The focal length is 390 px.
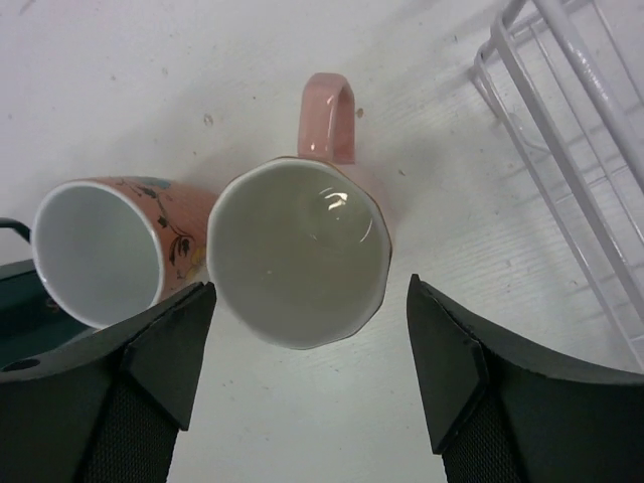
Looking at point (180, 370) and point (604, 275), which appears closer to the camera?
point (180, 370)

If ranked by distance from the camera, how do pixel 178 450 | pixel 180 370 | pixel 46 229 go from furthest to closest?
pixel 178 450 > pixel 46 229 > pixel 180 370

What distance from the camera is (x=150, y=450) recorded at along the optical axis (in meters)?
0.10

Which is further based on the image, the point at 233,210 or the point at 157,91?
the point at 157,91

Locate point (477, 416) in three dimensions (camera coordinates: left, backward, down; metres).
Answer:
(-0.034, -0.088, 0.039)

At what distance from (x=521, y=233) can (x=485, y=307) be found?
0.05 m

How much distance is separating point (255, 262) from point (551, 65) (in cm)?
19.9

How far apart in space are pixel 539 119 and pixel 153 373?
23.9 centimetres

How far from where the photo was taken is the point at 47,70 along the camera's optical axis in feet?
0.98

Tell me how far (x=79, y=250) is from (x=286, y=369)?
0.17 metres

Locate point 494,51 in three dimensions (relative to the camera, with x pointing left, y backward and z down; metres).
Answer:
(-0.097, -0.227, -0.113)

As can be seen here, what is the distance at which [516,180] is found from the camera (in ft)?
0.79

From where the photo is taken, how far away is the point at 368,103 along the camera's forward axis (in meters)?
0.25

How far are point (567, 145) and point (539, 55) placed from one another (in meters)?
0.05

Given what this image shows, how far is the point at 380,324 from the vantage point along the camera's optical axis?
28.3 centimetres

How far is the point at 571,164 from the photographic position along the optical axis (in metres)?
0.23

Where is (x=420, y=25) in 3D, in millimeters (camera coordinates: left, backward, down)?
(-55, -232, -131)

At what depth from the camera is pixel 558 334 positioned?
0.26 meters

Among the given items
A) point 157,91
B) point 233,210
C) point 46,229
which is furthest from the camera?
point 157,91

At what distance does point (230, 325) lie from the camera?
31.3 cm

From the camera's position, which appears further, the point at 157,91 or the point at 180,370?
the point at 157,91

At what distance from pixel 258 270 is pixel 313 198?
0.09 m

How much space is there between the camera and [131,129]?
0.29 meters
